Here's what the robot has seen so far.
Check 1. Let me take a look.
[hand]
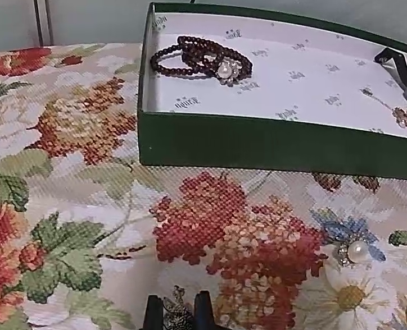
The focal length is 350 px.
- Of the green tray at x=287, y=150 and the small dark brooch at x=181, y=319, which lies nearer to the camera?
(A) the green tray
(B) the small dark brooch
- B
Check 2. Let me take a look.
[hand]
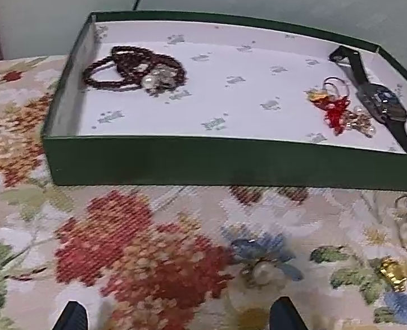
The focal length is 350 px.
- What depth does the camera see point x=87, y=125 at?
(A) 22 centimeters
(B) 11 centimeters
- A
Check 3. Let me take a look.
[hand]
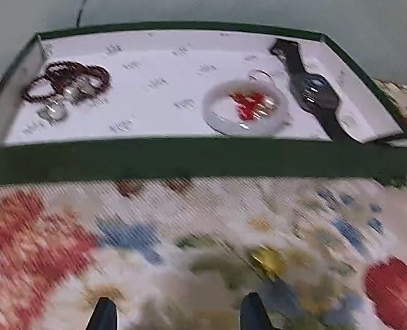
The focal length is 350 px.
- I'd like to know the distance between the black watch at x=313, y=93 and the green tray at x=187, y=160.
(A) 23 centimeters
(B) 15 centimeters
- B
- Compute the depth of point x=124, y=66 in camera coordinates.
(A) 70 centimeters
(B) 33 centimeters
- B
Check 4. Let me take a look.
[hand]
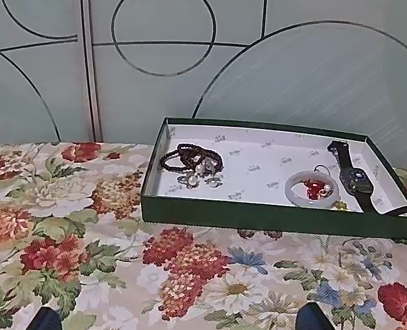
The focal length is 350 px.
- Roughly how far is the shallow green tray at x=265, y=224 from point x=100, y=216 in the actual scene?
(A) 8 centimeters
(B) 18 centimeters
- B
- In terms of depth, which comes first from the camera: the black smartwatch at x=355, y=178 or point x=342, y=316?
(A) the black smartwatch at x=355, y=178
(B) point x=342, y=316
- B
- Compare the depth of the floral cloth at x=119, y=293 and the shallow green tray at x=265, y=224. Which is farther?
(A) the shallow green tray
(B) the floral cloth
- A
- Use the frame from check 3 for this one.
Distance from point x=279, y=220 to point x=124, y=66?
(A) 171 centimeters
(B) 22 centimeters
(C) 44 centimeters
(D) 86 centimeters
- B
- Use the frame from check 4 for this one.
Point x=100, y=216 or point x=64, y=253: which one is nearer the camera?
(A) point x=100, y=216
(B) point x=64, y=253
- B
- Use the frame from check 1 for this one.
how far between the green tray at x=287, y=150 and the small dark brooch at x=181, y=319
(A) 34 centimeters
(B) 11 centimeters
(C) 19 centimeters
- B
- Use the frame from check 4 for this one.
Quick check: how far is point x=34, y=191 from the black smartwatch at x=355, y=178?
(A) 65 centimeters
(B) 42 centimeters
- B
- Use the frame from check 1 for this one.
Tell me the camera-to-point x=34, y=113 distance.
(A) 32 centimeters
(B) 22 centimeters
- B
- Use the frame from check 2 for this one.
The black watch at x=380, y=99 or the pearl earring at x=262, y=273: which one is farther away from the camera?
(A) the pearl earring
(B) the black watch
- B
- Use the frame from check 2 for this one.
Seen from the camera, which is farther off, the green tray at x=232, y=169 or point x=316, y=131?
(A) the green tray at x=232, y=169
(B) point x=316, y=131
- B
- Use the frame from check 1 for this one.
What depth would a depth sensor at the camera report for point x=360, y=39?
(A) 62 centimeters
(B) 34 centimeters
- B
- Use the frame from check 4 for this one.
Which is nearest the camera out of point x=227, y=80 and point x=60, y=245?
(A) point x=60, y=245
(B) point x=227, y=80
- A
